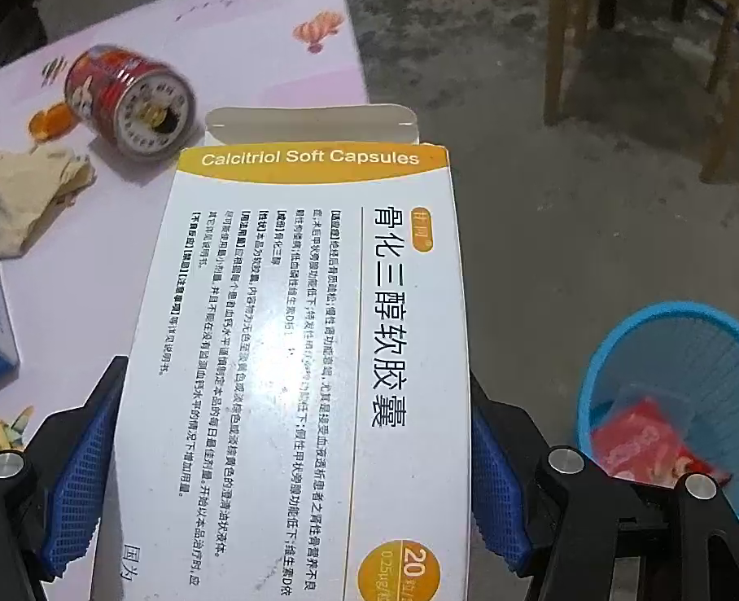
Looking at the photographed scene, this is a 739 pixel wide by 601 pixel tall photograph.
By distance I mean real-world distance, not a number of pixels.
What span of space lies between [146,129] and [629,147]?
887mm

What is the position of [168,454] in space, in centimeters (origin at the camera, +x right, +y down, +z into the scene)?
(-3.6, 3.0, 8.5)

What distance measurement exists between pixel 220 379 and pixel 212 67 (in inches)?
12.64

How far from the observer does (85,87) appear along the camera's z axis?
0.261 m

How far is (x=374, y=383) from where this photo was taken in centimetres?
9.2

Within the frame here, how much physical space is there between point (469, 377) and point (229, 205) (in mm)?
64

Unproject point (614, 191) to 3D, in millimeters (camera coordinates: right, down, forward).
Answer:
(445, -178, 807)

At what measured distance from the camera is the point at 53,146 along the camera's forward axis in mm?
301

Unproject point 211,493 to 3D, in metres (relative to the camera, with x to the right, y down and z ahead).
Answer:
(-0.027, 0.035, 0.082)

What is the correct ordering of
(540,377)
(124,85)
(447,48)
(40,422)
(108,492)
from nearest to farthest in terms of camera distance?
(108,492) → (40,422) → (124,85) → (540,377) → (447,48)

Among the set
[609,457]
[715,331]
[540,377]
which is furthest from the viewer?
[540,377]

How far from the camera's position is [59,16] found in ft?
3.023

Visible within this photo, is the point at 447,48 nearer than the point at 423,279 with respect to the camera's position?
No

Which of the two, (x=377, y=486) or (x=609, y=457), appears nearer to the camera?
(x=377, y=486)

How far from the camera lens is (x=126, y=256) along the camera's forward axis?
0.832 feet

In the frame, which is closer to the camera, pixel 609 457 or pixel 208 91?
pixel 208 91

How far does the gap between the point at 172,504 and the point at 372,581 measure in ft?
0.124

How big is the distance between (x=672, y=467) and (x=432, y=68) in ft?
3.060

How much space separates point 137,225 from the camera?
265 millimetres

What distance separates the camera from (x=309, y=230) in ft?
0.349

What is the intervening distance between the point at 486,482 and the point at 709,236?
0.875 m

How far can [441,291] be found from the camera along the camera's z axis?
0.101m

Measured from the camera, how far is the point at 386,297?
0.329 feet
